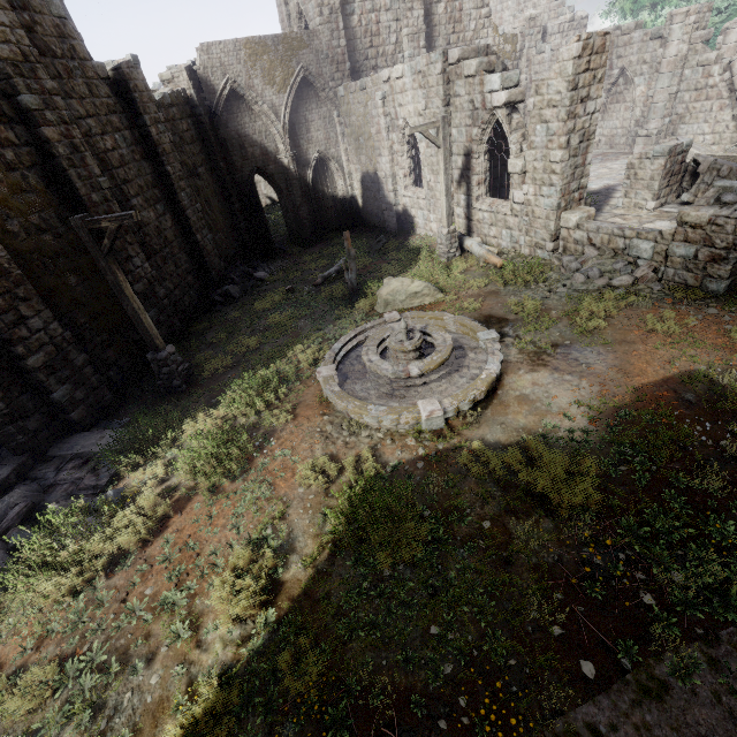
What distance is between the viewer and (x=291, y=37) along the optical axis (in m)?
18.5

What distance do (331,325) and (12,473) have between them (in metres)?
8.50

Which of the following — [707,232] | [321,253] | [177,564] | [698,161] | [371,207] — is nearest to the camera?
[177,564]

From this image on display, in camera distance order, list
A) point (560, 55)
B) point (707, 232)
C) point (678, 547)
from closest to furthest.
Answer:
1. point (678, 547)
2. point (707, 232)
3. point (560, 55)

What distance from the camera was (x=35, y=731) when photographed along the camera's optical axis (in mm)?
4512

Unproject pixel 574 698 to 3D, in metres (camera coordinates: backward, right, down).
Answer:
(-3.80, 2.12, 3.41)

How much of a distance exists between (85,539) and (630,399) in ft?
33.3

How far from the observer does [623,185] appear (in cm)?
1409

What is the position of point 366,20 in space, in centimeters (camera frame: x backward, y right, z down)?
(-1997, -9, -1888)

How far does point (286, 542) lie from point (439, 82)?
51.7 ft

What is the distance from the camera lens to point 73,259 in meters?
10.2

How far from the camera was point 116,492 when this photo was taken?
750 cm

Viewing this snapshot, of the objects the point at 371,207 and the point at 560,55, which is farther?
the point at 371,207

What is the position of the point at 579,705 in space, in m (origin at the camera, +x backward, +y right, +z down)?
(-3.76, 2.15, 3.43)

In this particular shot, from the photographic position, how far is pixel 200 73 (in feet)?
56.2

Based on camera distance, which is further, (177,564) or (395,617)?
(177,564)

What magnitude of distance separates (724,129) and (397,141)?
52.5 ft

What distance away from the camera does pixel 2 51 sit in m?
8.58

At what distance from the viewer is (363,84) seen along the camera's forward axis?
18.1 meters

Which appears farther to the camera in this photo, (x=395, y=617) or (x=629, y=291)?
(x=629, y=291)

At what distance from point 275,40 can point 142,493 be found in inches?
855

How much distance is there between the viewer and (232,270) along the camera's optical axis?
19125mm

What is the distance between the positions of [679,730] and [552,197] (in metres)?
12.1
